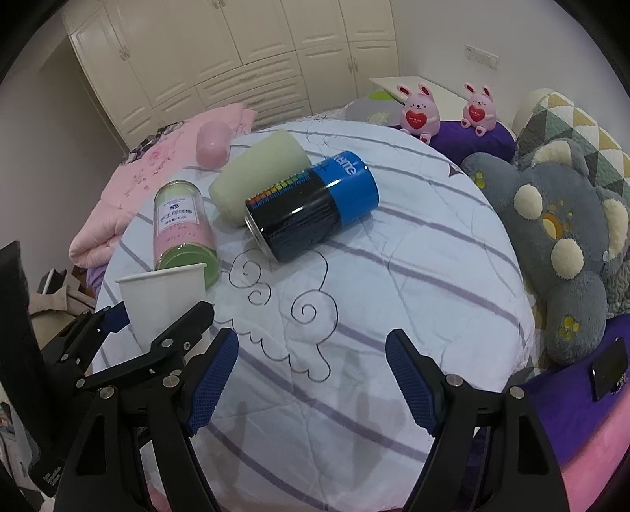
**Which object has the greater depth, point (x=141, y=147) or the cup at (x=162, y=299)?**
Point (x=141, y=147).

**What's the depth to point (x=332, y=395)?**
15.3 cm.

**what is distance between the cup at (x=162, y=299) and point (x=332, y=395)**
13.4 cm.

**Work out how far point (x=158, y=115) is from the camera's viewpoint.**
136.4 cm.

